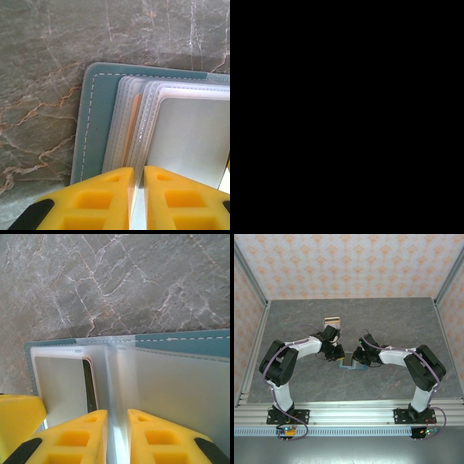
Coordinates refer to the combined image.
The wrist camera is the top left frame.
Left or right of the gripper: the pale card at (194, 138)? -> right
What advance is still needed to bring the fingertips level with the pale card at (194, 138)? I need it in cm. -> 1.5 cm
